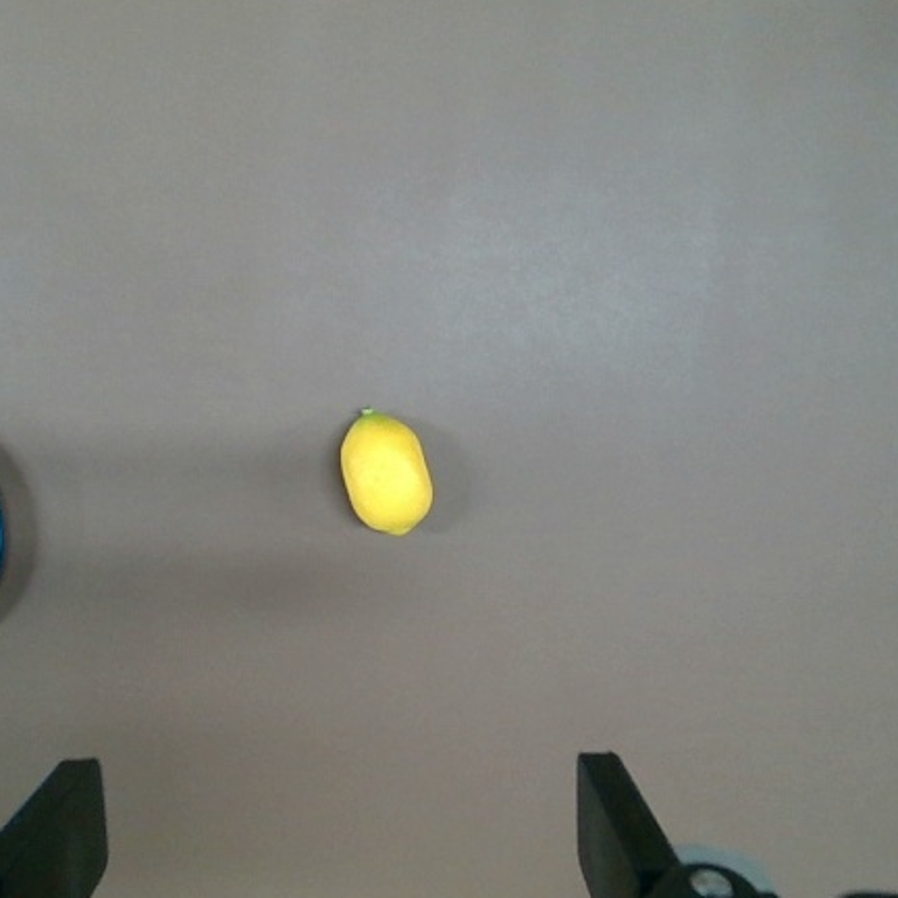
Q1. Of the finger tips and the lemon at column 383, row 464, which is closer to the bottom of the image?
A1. the finger tips

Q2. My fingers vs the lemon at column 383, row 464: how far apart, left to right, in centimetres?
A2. 0.6 right

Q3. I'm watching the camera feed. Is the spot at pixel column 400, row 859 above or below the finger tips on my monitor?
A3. below

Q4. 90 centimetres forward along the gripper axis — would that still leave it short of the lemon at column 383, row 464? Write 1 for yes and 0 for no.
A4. 0

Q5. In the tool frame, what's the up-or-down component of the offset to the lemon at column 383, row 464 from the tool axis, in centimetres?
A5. 2.1 up

